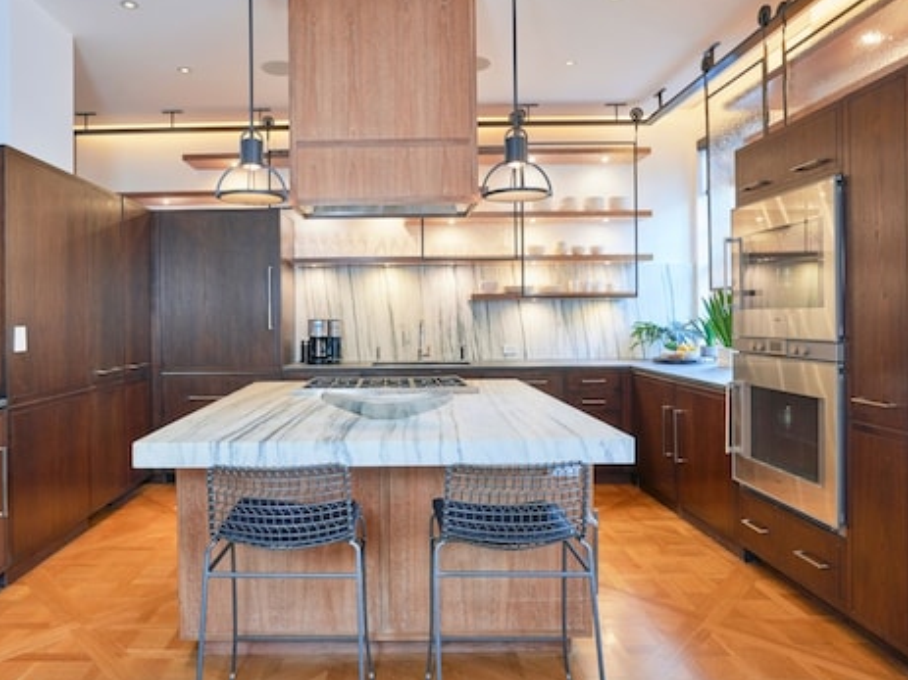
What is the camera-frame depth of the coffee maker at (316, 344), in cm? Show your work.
Edges: (317, 318), (318, 364)
Actual span across the view: about 36.7 cm
Span in pixels = sqrt((318 - 317)^2 + (364 - 318)^2) = 46 px
Focal length: about 630 px
Depth = focal length * actual span / span in pixels = 630 * 36.7 / 46 = 502.6 cm
